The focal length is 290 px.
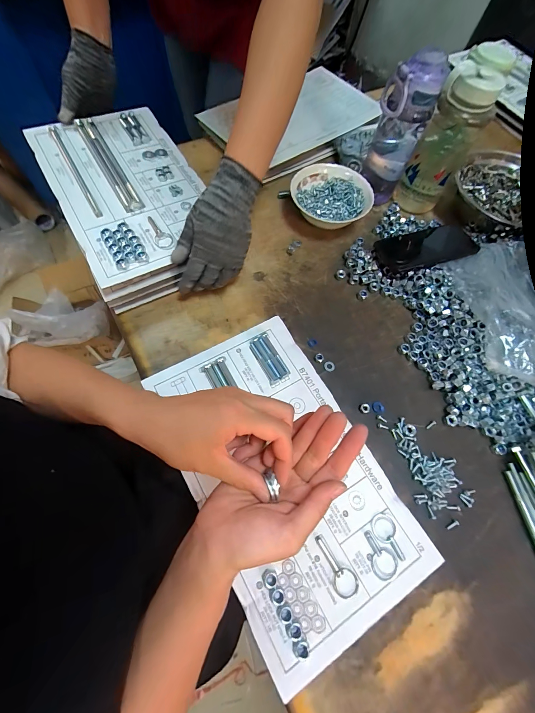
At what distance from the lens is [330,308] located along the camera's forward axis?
0.48 m

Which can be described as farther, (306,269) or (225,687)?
(225,687)

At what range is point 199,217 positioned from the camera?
0.38m

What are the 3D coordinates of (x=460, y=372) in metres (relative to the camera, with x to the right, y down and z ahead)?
(0.280, 0.023, 0.414)

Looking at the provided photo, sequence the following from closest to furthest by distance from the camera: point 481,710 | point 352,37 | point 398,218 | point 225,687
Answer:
1. point 481,710
2. point 398,218
3. point 225,687
4. point 352,37

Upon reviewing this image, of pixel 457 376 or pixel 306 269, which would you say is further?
pixel 306 269

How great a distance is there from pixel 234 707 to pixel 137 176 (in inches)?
52.71

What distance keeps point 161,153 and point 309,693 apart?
780 mm

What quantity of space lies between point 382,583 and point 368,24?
9.615 ft

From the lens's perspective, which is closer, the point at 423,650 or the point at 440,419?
the point at 423,650

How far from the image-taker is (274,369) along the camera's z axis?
16.40 inches

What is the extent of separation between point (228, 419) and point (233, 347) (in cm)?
22.4

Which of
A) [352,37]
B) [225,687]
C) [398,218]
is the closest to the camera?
[398,218]

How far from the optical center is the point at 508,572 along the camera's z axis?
34.4cm

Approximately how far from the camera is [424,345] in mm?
448

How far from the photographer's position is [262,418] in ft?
0.74

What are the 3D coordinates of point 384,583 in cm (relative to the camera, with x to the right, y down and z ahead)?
(13.3, 25.9, 32.5)

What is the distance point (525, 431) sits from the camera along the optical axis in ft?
1.32

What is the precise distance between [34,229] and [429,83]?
1536 mm

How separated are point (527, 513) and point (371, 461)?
0.684 ft

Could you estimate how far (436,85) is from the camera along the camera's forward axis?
42.1 centimetres

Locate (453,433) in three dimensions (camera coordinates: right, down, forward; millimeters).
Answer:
(261, 109, 402)

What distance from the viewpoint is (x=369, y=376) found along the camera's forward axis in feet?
1.42
